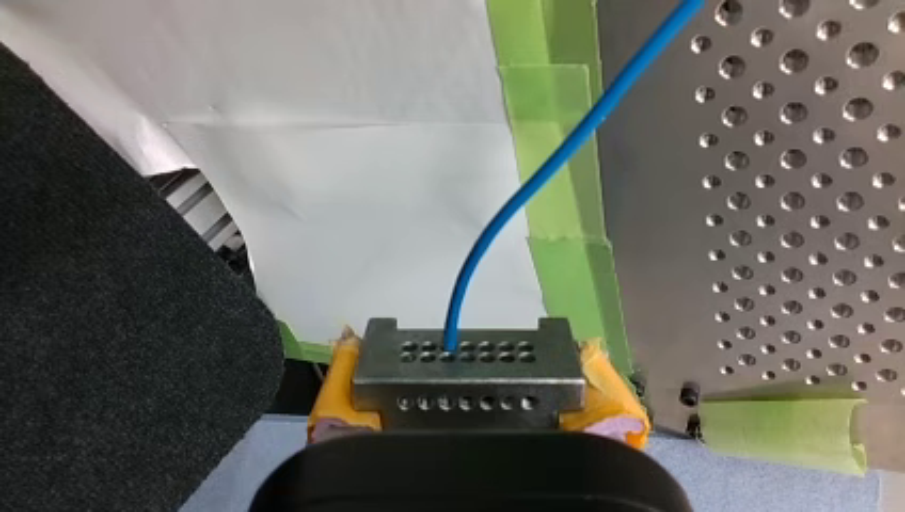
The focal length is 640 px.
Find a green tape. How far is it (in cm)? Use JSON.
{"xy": [792, 432], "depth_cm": 33.5}
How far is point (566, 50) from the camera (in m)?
0.253
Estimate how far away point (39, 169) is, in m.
0.420
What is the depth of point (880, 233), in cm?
25.3
